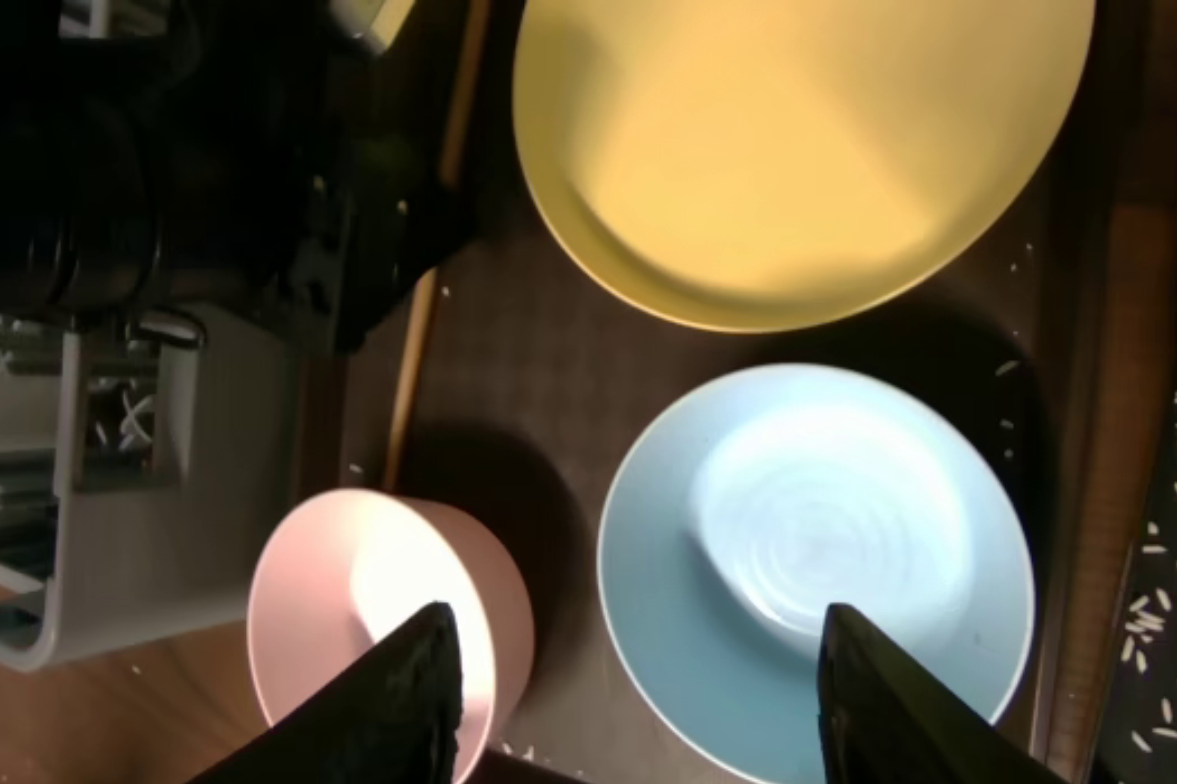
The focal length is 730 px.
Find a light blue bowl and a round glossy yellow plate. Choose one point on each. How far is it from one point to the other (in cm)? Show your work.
Light blue bowl: pixel (803, 496), depth ≈ 24.2 cm
Round glossy yellow plate: pixel (779, 146), depth ≈ 24.7 cm
Offset across the image ≈ 11.8 cm
Depth offset = 24.7 − 24.2 = 0.5 cm
Straight-line distance = √(offset across the image² + depth offset²) = √(11.8² + 0.5²) = 11.8 cm
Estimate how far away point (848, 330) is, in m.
0.239
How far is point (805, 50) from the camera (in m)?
0.243
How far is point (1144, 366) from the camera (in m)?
0.206
